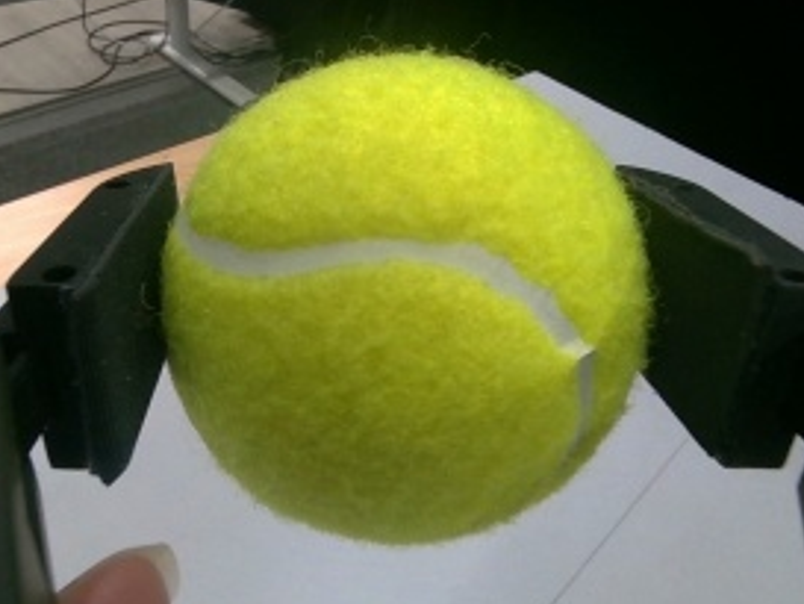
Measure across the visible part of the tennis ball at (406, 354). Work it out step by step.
Physical size ≈ 6.6 cm
Endpoints: (406, 54), (406, 543)
Size in pixels = 543 - 54 = 489 px
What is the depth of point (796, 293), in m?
0.07
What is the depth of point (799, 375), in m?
0.08
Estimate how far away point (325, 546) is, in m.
0.26
